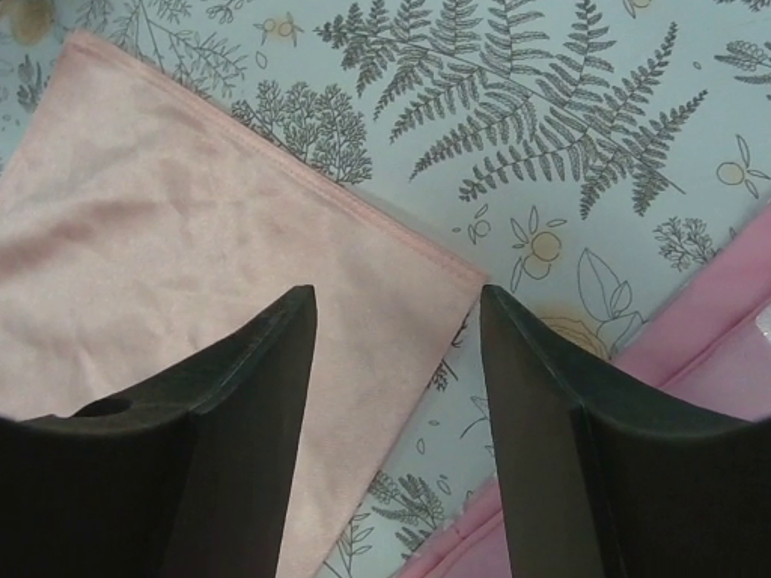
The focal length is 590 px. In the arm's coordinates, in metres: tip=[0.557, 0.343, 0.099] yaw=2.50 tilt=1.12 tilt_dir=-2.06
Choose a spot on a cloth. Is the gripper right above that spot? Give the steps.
Cloth: pixel (140, 226)
Spot straight below the gripper: (458, 319)
Error right in the picture: about -0.147 m
Error up in the picture: about 0.044 m
Picture right, in the arm's axes = (cos(yaw), sin(yaw)) = (cos(2.50), sin(2.50)) = (-0.801, 0.598)
Picture up, in the arm's axes = (-sin(yaw), cos(yaw)) = (-0.598, -0.801)
Move = error right * picture right + error up * picture up = -0.147 * (-0.801, 0.598) + 0.044 * (-0.598, -0.801) = (0.091, -0.123) m
Goal = tip + move = (0.557, 0.343) + (0.091, -0.123) = (0.648, 0.220) m
Length of the move = sqrt(0.091^2 + (-0.123)^2) = 0.153 m
Lined up (within 0.02 m)? 0.153 >= 0.02, so no
